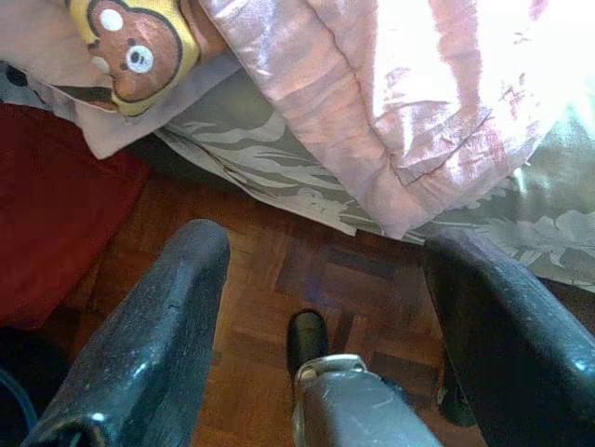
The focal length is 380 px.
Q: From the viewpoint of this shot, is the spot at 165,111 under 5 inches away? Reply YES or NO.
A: NO
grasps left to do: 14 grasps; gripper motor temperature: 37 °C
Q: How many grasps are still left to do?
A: 14 grasps
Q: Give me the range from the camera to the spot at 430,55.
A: 8.9 inches
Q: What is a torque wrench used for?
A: It tightens a bolt or nut to a chosen amount of turning force.
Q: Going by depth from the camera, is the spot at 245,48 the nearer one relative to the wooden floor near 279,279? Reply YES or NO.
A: YES
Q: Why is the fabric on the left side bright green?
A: The fabric on the left side isn't green; it is dark red.
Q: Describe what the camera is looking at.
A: The camera looks down past dark gripper fingers at the edge of what looks like a bed. Light pink fabric and a cartoon animal face lie at the top, with patterned fabric hanging below. Under that is a brown wooden floor, and there is red fabric on the left.
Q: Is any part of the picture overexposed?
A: Yes, the upper right is washed out by bright light.
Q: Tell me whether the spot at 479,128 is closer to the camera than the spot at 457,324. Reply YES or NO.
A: NO
